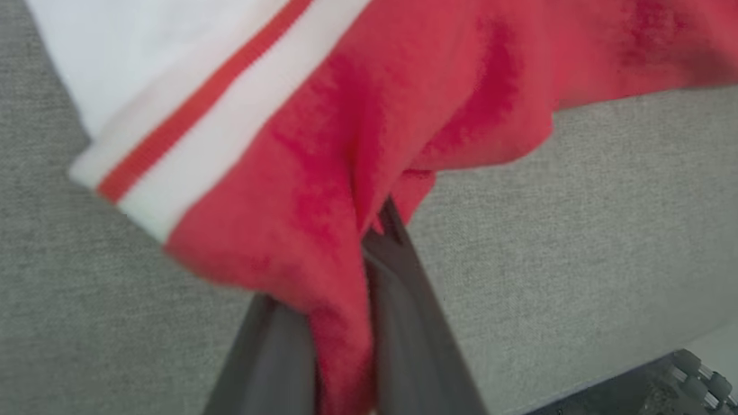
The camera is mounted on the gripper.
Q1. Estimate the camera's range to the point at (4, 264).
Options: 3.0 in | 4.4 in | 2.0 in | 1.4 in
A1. 4.4 in

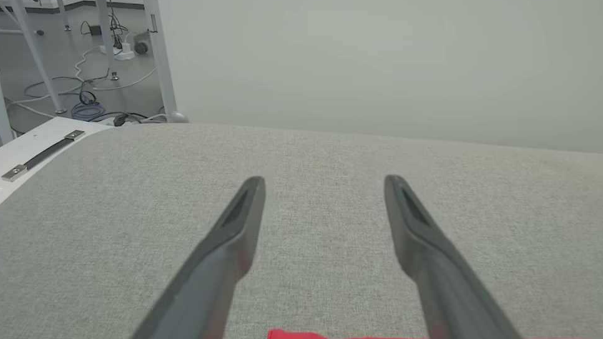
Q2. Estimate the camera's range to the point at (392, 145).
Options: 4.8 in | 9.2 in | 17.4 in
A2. 17.4 in

